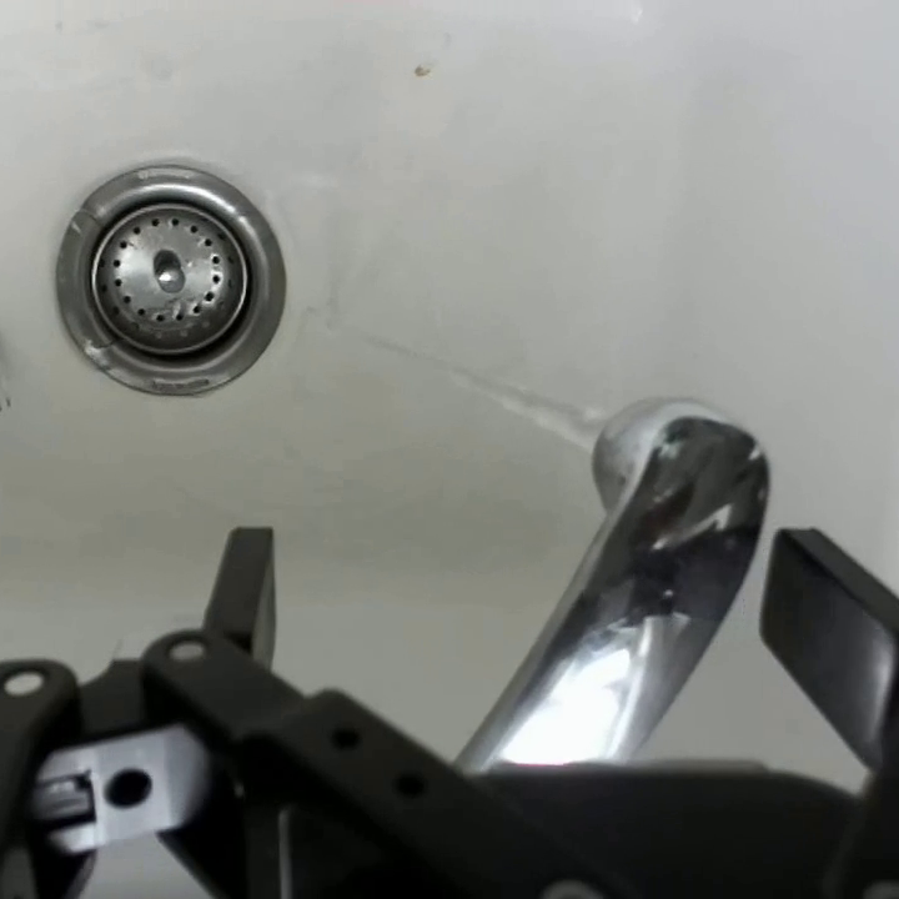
Q1. What's the drain @ 169,270's width?
A1. 11.2 cm.

Q2. How far is the drain @ 169,270 from me, looking through this camera?
A2. 46.3 cm.

